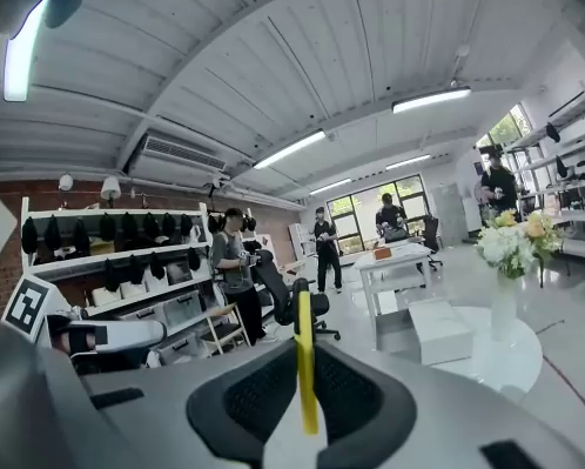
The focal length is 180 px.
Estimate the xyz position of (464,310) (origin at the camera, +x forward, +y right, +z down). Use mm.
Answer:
(438, 632, 267)

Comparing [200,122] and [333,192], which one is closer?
[200,122]

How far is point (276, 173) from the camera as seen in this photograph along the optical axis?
13.154 ft

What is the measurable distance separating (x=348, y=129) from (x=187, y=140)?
257.7 centimetres

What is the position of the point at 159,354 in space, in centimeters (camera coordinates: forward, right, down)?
(124.2, -129.9, 109.0)

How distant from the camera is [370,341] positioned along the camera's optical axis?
4.604 feet

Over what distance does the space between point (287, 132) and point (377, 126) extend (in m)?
1.663

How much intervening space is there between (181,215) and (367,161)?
394.4 cm

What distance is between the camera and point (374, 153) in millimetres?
3795

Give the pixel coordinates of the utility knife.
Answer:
(304, 370)

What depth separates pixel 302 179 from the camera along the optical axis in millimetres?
4654

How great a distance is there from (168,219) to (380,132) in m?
3.745

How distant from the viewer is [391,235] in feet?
8.840

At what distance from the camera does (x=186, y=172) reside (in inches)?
98.29

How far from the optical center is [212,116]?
77.12 inches

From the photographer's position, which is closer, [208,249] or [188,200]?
[208,249]

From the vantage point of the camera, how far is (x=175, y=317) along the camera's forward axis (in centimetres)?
153.8

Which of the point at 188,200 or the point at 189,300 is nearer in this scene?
the point at 189,300
